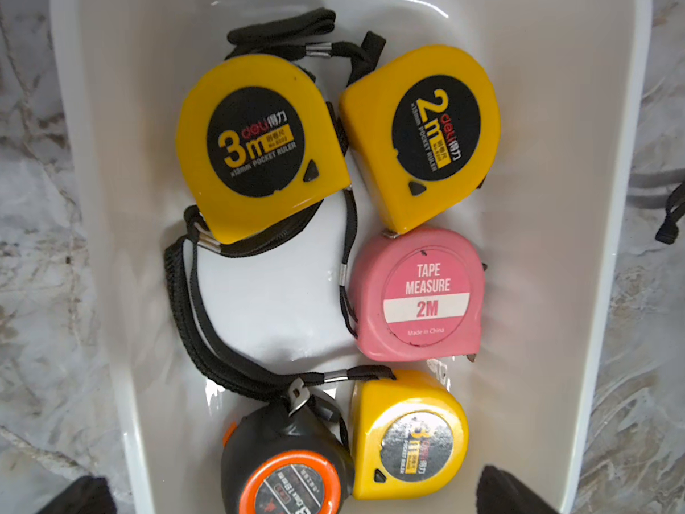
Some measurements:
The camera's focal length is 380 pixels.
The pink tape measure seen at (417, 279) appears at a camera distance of 16.6 cm.
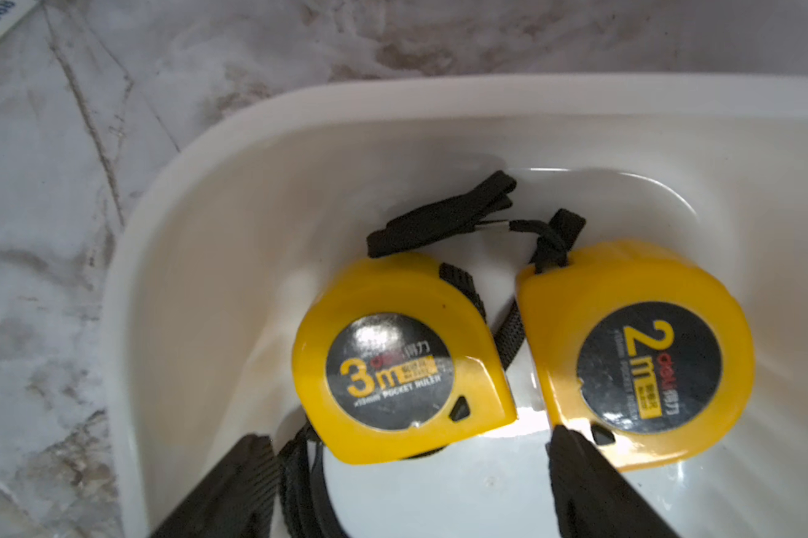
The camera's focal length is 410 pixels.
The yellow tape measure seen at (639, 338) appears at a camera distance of 10.6 cm.
